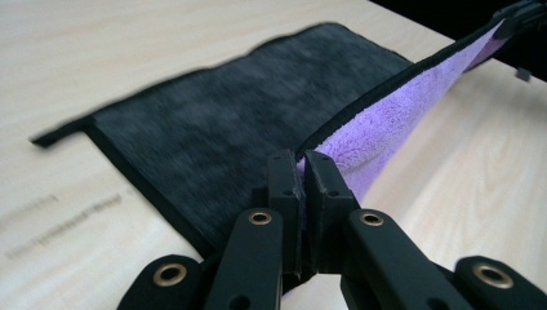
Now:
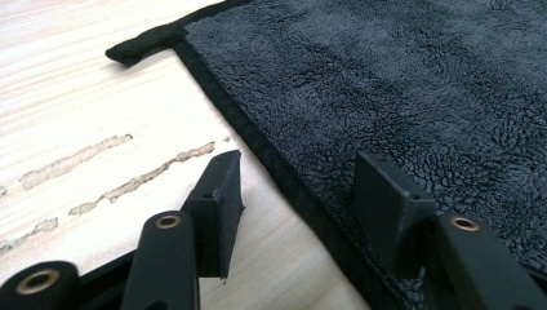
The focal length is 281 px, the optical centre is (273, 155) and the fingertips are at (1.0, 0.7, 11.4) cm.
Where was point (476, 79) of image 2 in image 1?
[288, 140]
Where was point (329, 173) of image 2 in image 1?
[198, 208]
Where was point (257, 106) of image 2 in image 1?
[149, 168]
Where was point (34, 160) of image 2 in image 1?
out of view
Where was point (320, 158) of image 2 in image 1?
[192, 198]
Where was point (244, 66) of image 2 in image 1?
[139, 142]
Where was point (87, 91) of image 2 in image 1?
[12, 169]
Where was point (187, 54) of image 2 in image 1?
[97, 136]
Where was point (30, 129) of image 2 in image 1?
out of view
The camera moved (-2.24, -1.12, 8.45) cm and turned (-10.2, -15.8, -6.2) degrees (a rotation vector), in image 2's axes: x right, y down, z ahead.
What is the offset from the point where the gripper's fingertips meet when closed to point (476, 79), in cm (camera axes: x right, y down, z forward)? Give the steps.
Match in image 1: (288, 140)
Lens distortion: small
With the camera's turn undone = (288, 140) rotated by (10.2, 15.8, 6.2) degrees = (375, 93)
Shift in x = 375 - 476 = -101 px
Pixels from centre = 375 - 273 = 102 px
Depth = (focal length × move right - pixels from centre × move ahead) / shift = (281 × (-2.24) - 102 × 8.45) / (-101) = (-629.44 - 861.9) / (-101) = -1491.34 / (-101) = 14.8 cm
Right of the camera = (x - centre x) × depth / focal length = (476 - 273) × 14.8 / 281 = 10.7 cm
Down from the camera = (y - centre y) × depth / focal length = (79 - 155) × 14.8 / 281 = -4.0 cm
Offset = (right, down, depth) - fingertips = (10.7, -4.0, 14.8) - (1.0, 0.7, 11.4) = (9.7, -4.7, 3.4) cm
Between the fingers? no
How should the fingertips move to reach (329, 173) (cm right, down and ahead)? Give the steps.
Match in image 1: (198, 208)
Lens distortion: small
With the camera's turn undone = (198, 208) rotated by (10.2, 15.8, 6.2) degrees = (275, 152)
Shift in x = 275 - 329 = -54 px
Pixels from centre = 275 - 273 = 2 px
Depth = (focal length × move right - pixels from centre × move ahead) / shift = (281 × (-2.24) - 2 × 8.45) / (-54) = (-629.44 - 16.9) / (-54) = -646.34 / (-54) = 12.0 cm
Right of the camera = (x - centre x) × depth / focal length = (329 - 273) × 12.0 / 281 = 2.4 cm
Down from the camera = (y - centre y) × depth / focal length = (173 - 155) × 12.0 / 281 = 0.8 cm
Offset = (right, down, depth) - fingertips = (2.4, 0.8, 12.0) - (1.0, 0.7, 11.4) = (1.4, 0.1, 0.6) cm
Between the fingers? maybe
